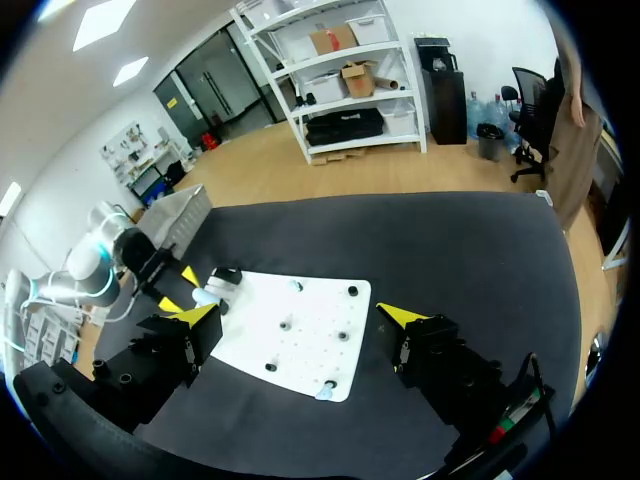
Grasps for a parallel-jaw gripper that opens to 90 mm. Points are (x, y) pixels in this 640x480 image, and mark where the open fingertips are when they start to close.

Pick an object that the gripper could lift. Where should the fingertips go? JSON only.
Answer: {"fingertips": [[225, 288], [238, 264]]}

